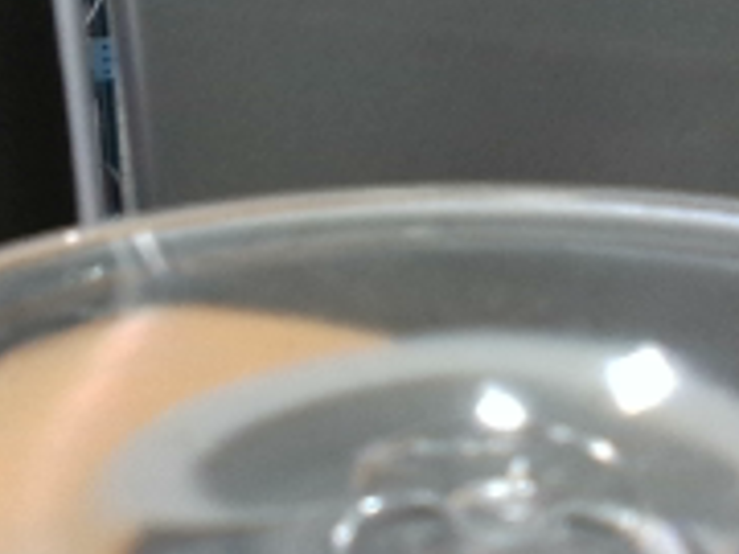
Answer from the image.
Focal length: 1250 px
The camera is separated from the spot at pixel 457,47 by 42.6 centimetres.
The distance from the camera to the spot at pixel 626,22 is 35.3 centimetres.
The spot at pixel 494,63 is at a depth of 41.0 centimetres.
